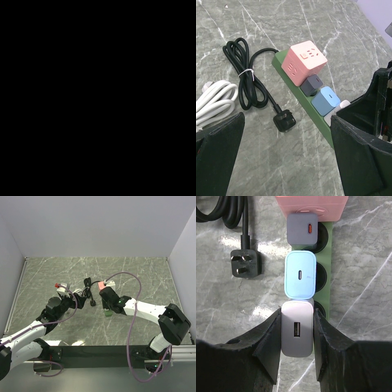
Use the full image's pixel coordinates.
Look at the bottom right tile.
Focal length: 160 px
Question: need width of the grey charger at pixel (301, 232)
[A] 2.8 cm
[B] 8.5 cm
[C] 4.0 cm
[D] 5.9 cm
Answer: A

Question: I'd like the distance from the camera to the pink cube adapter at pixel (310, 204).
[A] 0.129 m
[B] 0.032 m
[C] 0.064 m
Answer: A

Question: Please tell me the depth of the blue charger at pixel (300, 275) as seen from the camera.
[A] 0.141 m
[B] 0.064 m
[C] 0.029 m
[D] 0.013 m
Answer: A

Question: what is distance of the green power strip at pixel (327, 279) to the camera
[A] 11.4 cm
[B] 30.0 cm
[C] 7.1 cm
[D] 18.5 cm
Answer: D

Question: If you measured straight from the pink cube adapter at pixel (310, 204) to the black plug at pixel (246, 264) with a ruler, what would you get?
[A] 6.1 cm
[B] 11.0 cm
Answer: B

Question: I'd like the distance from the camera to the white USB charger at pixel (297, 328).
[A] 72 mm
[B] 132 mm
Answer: B

